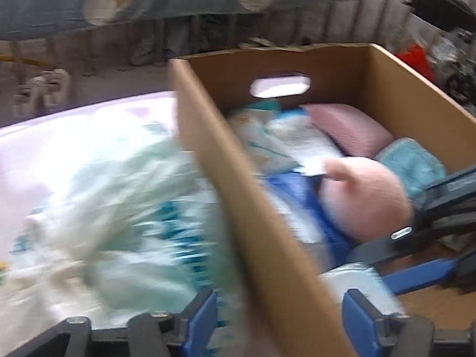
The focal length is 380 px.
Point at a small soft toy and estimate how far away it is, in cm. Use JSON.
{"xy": [361, 195], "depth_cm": 34.1}
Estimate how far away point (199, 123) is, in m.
0.349
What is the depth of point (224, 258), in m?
0.284
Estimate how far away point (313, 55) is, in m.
0.487
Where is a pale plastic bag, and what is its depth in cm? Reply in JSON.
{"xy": [130, 237], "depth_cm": 26.1}
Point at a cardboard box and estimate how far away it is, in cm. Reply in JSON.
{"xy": [361, 76], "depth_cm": 53.7}
